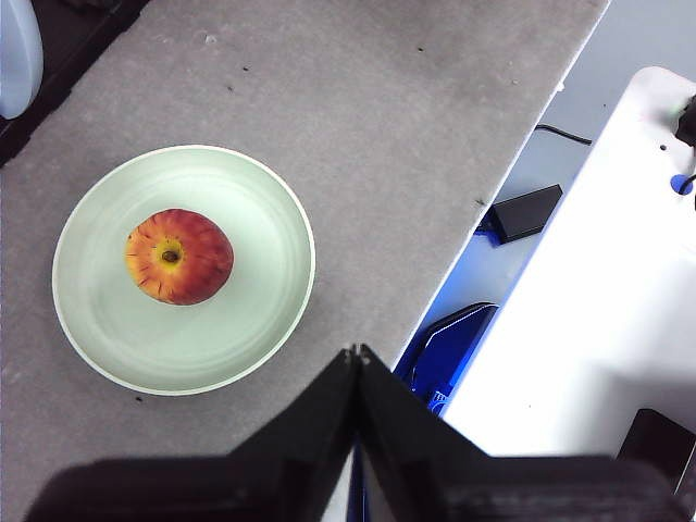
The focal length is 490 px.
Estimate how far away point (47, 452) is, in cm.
37.0
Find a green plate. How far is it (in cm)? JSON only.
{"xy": [160, 348], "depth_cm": 39.0}
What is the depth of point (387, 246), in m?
0.421
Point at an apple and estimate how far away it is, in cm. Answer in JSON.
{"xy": [179, 256], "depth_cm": 35.4}
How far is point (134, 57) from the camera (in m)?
0.467
